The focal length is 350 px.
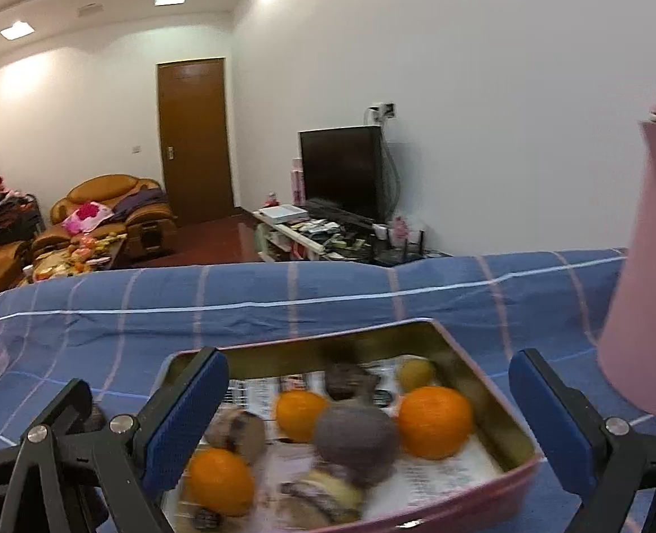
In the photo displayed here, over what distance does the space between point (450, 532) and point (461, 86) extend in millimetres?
1363

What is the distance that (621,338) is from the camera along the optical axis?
0.628 ft

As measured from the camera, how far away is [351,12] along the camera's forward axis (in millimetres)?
1560

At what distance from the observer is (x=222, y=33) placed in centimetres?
358.0

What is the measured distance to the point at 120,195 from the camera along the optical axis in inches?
127.09

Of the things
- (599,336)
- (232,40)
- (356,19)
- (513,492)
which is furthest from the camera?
(232,40)

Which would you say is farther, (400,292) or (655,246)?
(400,292)

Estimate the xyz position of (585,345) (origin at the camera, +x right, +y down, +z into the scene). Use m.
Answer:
(0.230, 0.076, 0.245)

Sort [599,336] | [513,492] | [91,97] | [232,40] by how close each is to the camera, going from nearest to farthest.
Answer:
[513,492] < [599,336] < [91,97] < [232,40]

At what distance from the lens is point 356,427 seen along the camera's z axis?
0.526ft

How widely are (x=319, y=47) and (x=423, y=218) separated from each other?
4.526ft

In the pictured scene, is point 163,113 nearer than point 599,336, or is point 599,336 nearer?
point 599,336

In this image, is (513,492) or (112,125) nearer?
(513,492)

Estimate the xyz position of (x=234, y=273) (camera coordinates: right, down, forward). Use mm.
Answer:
(-89, 7, 323)

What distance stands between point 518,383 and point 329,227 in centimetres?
170.4

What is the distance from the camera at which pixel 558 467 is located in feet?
0.208

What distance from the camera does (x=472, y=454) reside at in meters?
0.173

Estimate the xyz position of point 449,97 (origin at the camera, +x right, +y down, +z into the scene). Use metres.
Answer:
(0.467, -0.665, 1.188)

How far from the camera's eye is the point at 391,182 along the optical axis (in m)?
1.611

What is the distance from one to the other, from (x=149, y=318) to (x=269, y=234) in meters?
2.047

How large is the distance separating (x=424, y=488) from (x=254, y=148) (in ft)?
11.990

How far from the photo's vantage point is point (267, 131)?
301.8 centimetres

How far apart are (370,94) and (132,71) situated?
133.16 inches
